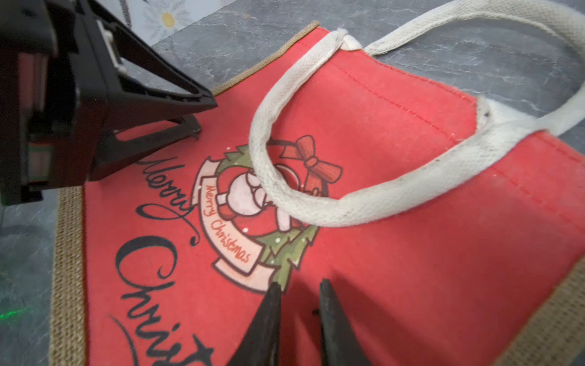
Tell the distance of the fingers tips to the red cloth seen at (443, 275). Answer in inches. Answer in JSON. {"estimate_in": 2.7}
Estimate how much forward motion is left before the fingertips draw even with the white handle. Answer in inches. Answer in JSON. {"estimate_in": 1.3}
how much do we shift the wrist sideways to center the fingers on the white handle
Answer in inches. Answer in JSON. Positive means left. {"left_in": -1.8}
As viewed from the wrist camera, by how much is the white handle above or below the gripper's line in inches? Answer in JSON. Use signs: + is up. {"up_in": 1.1}
